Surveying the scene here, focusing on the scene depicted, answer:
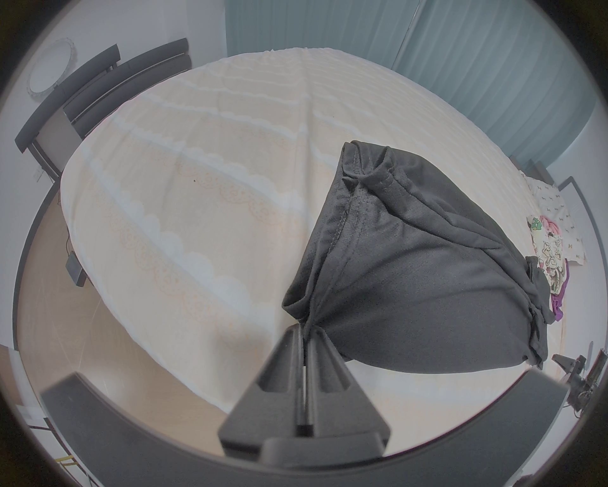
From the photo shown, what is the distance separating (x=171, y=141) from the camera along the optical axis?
0.450 feet

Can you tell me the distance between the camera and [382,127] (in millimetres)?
200

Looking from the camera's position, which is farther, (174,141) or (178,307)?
(174,141)

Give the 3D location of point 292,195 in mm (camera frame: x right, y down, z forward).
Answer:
(-8, -38, 126)

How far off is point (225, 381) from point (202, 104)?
0.324m

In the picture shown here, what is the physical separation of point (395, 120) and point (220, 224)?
1.059 ft

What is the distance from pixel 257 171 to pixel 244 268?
0.083 metres

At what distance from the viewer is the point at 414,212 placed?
12.8 cm

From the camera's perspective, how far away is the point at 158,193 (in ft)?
0.362

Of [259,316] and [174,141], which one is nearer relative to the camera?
[259,316]

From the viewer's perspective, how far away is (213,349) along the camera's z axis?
0.265 ft

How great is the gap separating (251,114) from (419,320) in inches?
10.93

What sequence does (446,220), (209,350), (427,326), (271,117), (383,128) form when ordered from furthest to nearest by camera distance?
(383,128)
(271,117)
(446,220)
(427,326)
(209,350)

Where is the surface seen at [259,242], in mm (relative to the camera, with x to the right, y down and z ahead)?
(-29, -1, 108)

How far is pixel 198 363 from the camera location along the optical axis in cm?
7.6

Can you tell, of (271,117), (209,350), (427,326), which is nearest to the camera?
(209,350)

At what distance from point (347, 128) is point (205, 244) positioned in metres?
0.208

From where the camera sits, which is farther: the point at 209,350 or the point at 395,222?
the point at 395,222

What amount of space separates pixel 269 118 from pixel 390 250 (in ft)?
0.647

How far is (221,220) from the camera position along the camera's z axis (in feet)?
0.361

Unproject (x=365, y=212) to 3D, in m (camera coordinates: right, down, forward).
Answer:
(0.049, -0.025, 0.124)

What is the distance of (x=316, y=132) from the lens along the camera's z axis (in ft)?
0.546

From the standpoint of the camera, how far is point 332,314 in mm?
96
